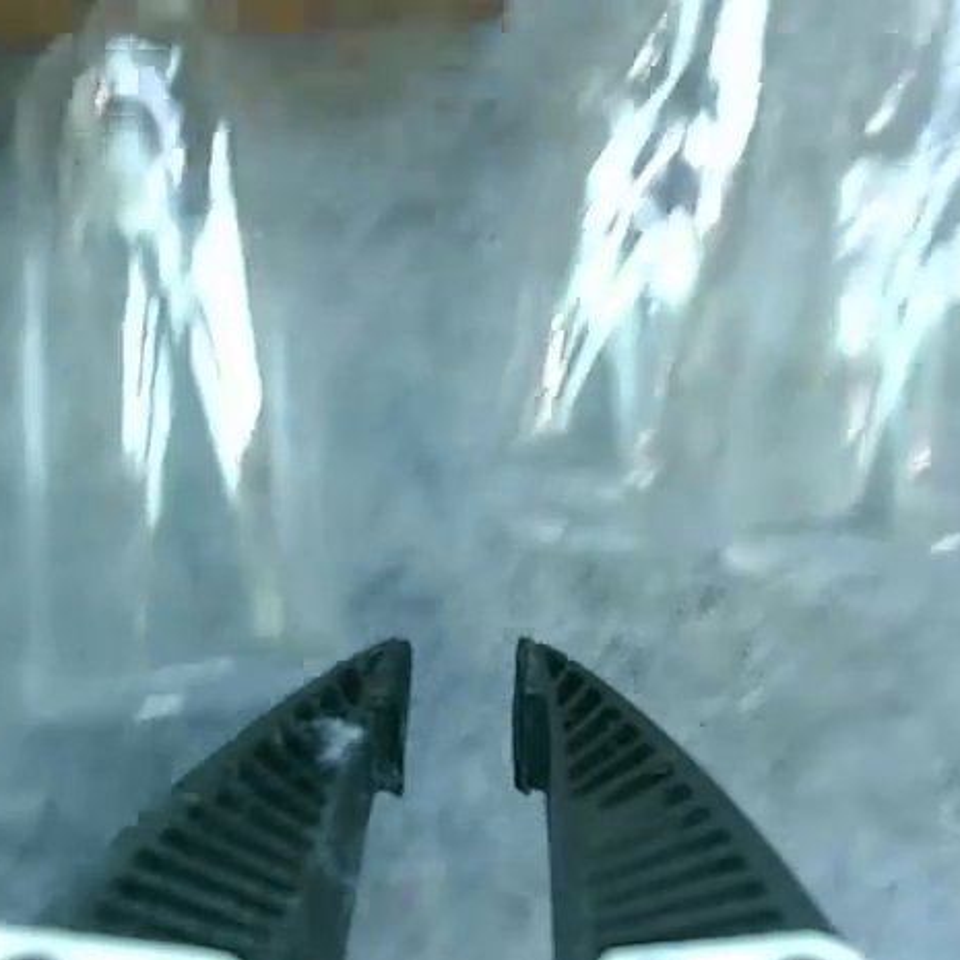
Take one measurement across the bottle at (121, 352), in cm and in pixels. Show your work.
Actual size ≈ 4.1 cm
Edges: (23, 356), (281, 346)
Size in pixels = √((281 - 23)² + (356 - 346)²) = 258 px
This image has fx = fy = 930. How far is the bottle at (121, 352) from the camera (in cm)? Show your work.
Depth = focal length · actual size / size in pixels = 930 · 4.1 / 258 = 14.8 cm
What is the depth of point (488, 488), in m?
0.152
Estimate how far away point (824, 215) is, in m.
0.166
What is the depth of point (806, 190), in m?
0.166
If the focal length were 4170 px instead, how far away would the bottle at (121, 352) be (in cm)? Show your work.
Depth = focal length · actual size / size in pixels = 4170 · 4.1 / 258 = 66.3 cm
